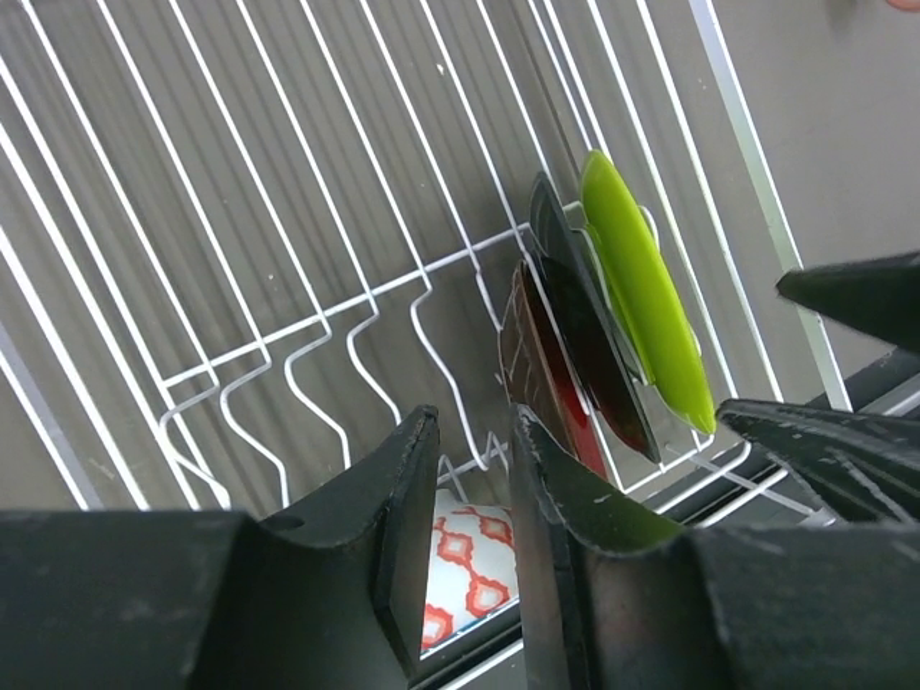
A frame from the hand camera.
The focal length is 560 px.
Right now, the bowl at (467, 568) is 9.4 cm from the gripper tips.
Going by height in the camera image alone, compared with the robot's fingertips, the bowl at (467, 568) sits lower.
